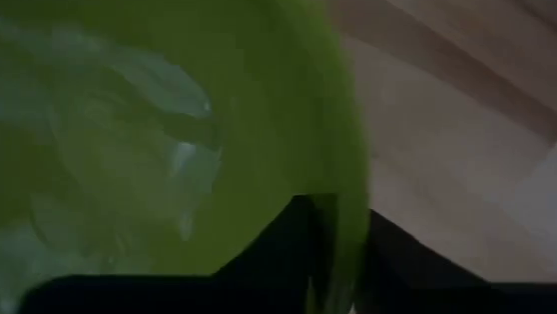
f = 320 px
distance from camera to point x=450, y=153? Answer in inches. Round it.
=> I'd say 6 in.
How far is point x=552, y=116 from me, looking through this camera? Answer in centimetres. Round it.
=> About 14 cm from the camera.
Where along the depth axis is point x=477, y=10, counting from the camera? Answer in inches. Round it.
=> 5 in.
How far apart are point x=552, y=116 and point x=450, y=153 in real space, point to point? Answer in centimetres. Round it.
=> About 5 cm apart.
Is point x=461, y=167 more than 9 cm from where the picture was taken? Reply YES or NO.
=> YES
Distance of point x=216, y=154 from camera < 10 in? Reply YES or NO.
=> YES
